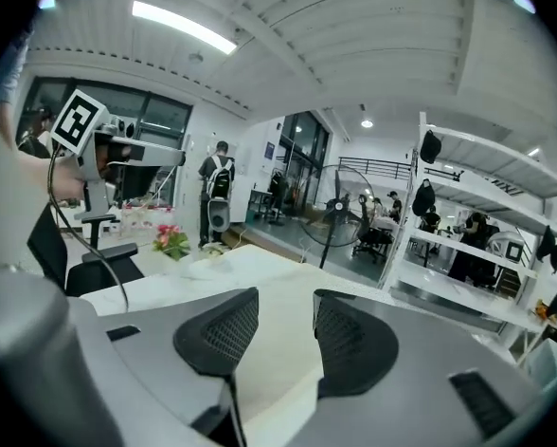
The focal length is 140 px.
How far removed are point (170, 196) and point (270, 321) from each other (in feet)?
10.346

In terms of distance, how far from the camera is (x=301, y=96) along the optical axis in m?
1.963

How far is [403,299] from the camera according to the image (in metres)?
1.223

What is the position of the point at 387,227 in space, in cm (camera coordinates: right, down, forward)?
(179.6, 6.9, 199.4)

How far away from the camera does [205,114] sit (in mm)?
2298

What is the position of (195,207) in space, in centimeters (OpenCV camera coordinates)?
(-148.3, -28.2, 237.1)

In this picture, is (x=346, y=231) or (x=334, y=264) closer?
(x=346, y=231)

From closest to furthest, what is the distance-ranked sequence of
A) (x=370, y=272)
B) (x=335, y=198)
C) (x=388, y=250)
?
1. (x=335, y=198)
2. (x=370, y=272)
3. (x=388, y=250)

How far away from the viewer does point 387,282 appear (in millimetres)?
912

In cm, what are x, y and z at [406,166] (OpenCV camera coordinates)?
(548.4, -244.2, 457.4)

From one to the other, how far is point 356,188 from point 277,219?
295.5 centimetres

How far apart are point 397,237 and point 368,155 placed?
20.081 feet

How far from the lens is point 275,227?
3.423m

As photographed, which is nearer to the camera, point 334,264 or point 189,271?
point 189,271

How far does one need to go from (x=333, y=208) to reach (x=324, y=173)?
349 mm

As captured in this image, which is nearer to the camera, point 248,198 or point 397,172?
point 248,198

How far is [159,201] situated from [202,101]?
2153mm

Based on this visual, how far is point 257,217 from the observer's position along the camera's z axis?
3884 millimetres

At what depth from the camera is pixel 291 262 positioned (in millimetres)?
643

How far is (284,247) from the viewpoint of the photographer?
7.854 feet

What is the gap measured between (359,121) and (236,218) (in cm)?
616.7

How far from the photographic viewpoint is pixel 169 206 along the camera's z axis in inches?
95.08

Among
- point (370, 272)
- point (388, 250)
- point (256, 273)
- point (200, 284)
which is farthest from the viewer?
point (388, 250)
